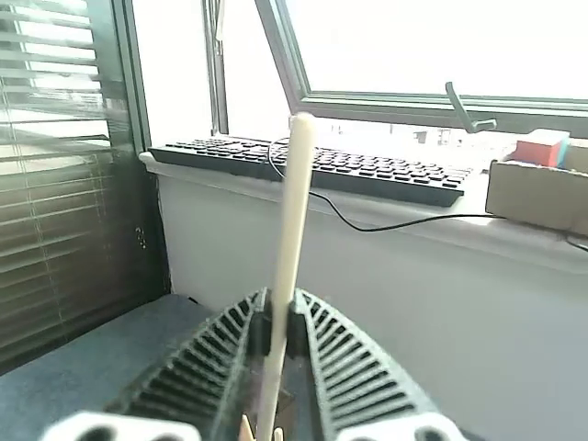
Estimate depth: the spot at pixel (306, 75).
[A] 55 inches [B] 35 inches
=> [B] 35 inches
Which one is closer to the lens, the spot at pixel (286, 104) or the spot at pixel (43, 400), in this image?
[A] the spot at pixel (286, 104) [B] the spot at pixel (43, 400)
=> [B] the spot at pixel (43, 400)
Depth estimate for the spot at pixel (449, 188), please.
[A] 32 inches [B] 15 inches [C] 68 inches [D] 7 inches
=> [B] 15 inches
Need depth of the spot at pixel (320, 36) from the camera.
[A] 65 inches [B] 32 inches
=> [B] 32 inches
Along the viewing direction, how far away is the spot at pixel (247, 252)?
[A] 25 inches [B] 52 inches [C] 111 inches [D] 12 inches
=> [A] 25 inches
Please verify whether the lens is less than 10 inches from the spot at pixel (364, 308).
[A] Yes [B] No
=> [B] No
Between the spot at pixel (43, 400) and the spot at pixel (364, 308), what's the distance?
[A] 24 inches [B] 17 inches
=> [B] 17 inches
